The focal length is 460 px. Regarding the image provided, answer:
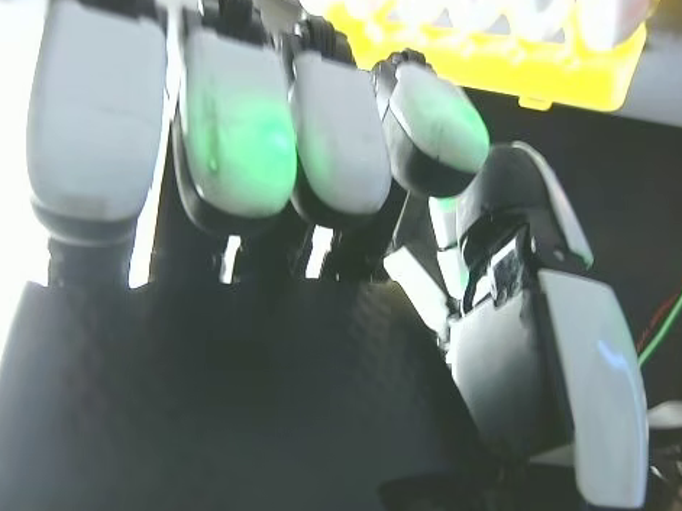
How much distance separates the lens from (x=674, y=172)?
593 mm

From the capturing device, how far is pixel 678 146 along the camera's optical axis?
0.583m

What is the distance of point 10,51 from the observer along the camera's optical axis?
0.360 m

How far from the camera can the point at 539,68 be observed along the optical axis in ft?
1.237

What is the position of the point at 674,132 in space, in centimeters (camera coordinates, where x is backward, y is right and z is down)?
(-58.1, 44.2, -16.3)

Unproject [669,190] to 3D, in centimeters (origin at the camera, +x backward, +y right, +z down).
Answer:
(-60.0, 44.7, -8.8)

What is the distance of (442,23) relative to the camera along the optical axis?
1.308 ft

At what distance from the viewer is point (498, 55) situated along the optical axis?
392mm

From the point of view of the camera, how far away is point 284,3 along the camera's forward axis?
56.4 cm

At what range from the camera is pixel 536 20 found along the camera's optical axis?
272 millimetres

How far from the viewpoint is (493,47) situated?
1.276 feet

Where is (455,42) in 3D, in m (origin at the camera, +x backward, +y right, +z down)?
(-0.405, 0.104, -0.193)

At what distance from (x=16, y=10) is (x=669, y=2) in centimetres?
49.9
